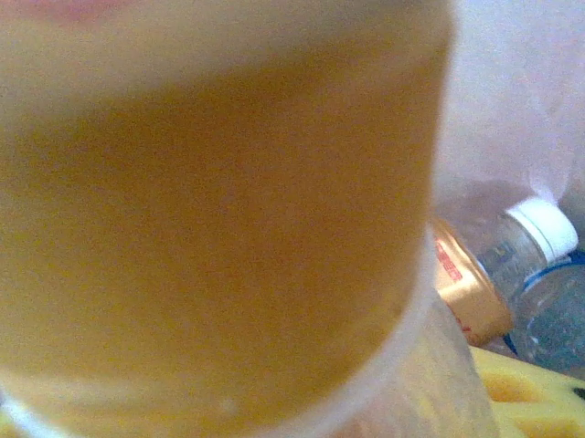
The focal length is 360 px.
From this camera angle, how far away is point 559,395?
0.200 feet

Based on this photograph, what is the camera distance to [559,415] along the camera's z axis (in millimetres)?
58

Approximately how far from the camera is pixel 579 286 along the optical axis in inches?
6.42

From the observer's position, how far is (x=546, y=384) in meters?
0.064

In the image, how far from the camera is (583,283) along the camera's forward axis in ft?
0.533

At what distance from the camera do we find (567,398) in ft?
0.198

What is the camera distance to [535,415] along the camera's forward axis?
58 millimetres

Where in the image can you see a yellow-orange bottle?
(211, 229)
